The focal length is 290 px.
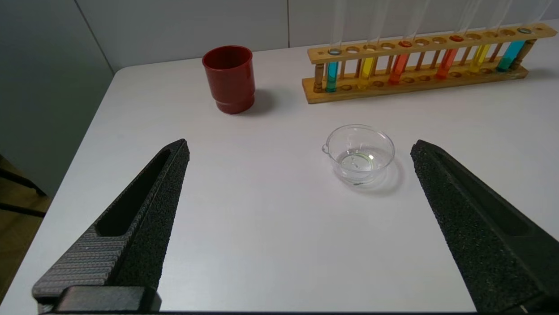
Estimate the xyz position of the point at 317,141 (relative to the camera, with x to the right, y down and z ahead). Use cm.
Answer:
(5.9, -2.5, 45.1)

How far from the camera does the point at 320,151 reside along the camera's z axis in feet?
1.431

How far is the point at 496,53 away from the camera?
547 millimetres

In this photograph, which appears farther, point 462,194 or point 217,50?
point 217,50

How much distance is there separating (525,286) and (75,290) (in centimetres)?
9.9

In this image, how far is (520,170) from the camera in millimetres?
394

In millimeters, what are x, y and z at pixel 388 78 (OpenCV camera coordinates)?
(201, -145, 533)

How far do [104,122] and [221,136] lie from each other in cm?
22.0

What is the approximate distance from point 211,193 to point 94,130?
0.869ft

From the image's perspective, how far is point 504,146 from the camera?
42.6 centimetres

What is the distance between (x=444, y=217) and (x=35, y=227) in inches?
67.61

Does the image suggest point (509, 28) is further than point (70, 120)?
No

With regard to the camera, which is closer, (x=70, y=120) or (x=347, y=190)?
(x=347, y=190)

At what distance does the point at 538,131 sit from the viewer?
442 millimetres

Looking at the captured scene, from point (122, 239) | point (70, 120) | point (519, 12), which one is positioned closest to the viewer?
point (122, 239)

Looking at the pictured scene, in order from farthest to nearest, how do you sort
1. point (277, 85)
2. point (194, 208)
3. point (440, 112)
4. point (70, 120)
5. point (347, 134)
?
1. point (70, 120)
2. point (277, 85)
3. point (440, 112)
4. point (347, 134)
5. point (194, 208)

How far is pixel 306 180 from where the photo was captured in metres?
0.402

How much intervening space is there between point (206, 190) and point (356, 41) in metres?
0.497

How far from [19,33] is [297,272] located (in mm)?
706

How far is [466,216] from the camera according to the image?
0.287 ft

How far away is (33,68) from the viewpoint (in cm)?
63.1

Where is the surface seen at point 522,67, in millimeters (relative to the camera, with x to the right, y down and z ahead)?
(454, -167, 537)

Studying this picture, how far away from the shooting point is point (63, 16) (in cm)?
55.5
